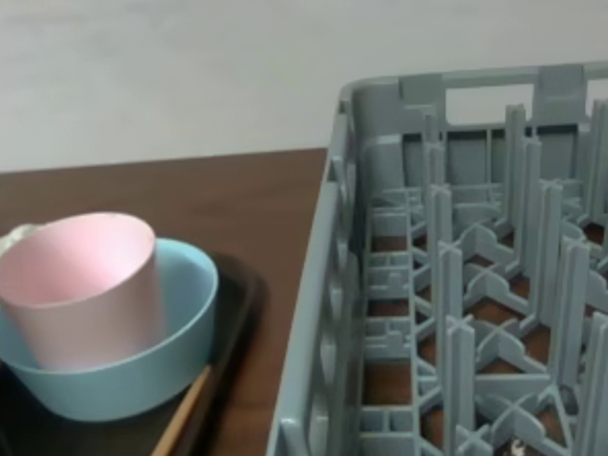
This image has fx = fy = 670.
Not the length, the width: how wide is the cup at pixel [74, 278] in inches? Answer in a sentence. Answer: To fit around the cup at pixel [74, 278], the fingers should spread 2.6 in.
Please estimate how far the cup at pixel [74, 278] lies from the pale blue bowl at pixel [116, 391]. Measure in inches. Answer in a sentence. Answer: Going straight from the cup at pixel [74, 278] to the pale blue bowl at pixel [116, 391] covers 2.6 in.
